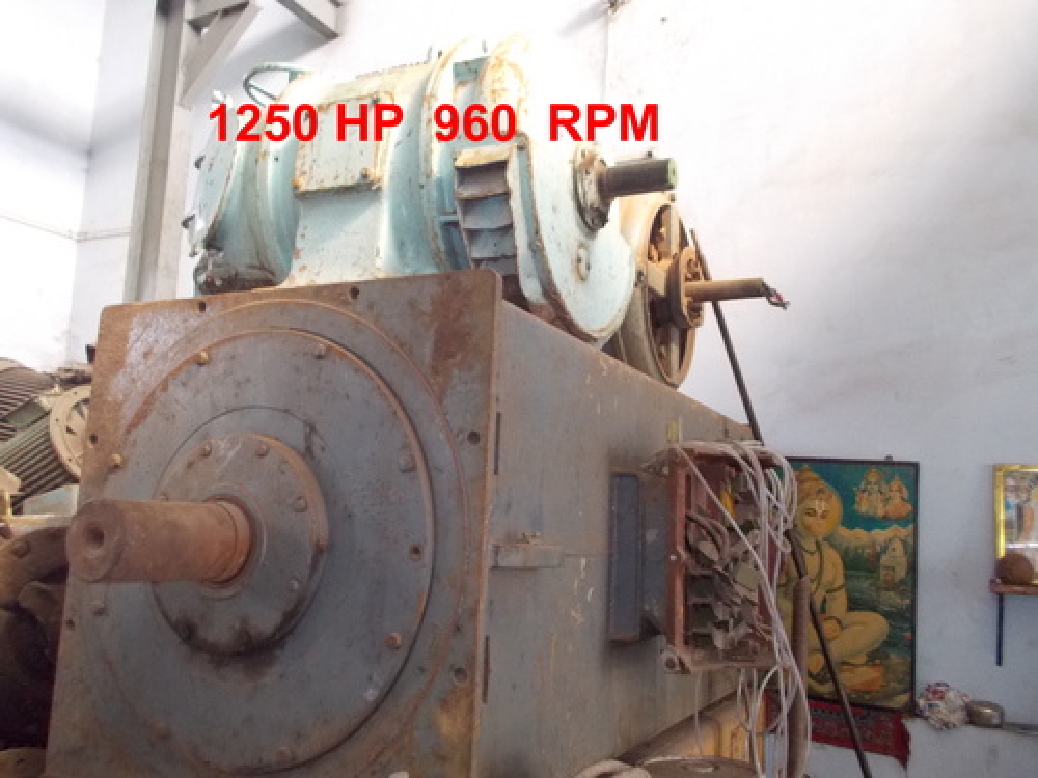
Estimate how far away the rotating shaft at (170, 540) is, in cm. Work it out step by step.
Opposite edges: (65, 540), (251, 540)
Real size: about 34.9 cm
Size in the image = 251 - 65 = 186 px
Focal length: about 870 px
Depth = focal length * real size / size in the image = 870 * 34.9 / 186 = 163.2 cm
